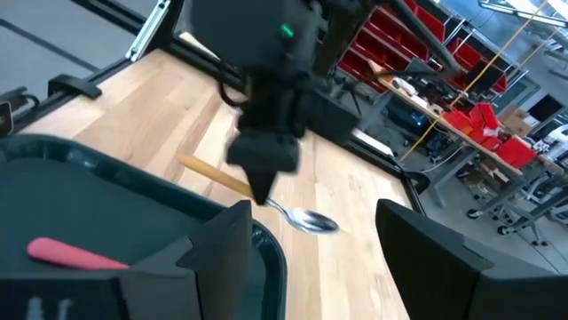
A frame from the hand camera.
1. Hand frame: the spoon at (306, 220)'s up/down offset from the tool axis?
12.2 centimetres down
2. how far to the orange-yellow handle at (237, 187) from the fingertips
21.1 centimetres
3. In gripper-forward terms, how far away is the spoon at (306, 220) from the tips?
18.7 centimetres
